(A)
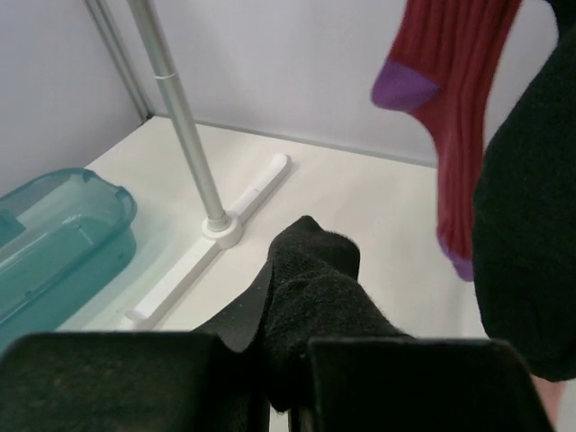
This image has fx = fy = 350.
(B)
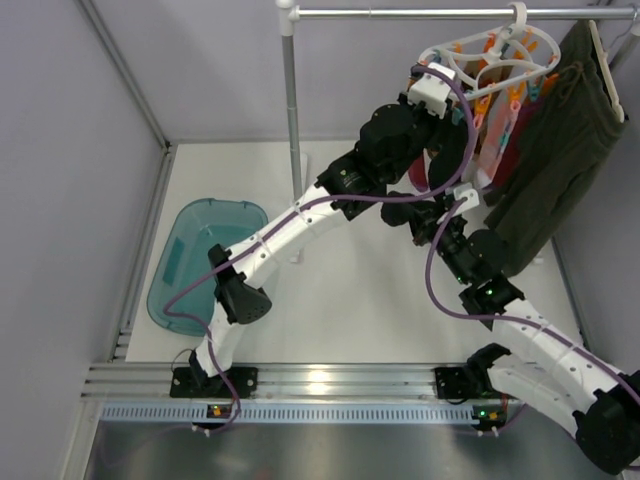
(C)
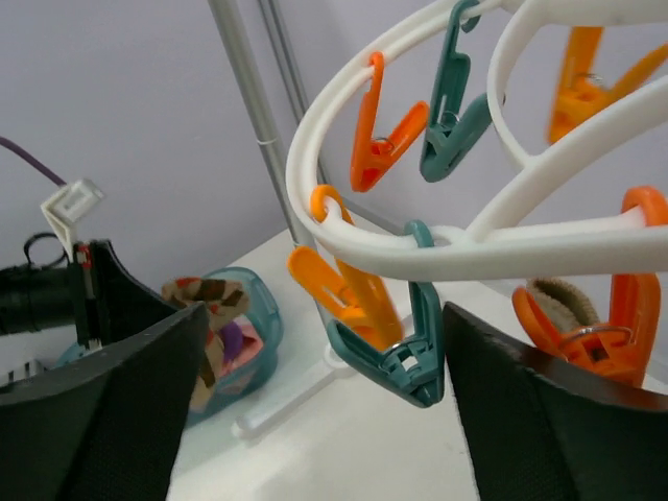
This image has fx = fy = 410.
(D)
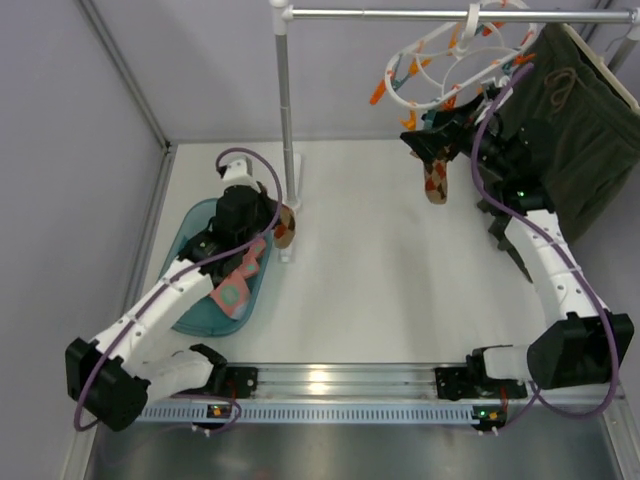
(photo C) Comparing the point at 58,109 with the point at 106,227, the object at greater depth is the point at 106,227.
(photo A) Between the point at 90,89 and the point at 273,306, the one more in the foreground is the point at 273,306.
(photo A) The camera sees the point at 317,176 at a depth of 60.7 cm.
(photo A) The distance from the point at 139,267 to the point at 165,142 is 34.7 cm.
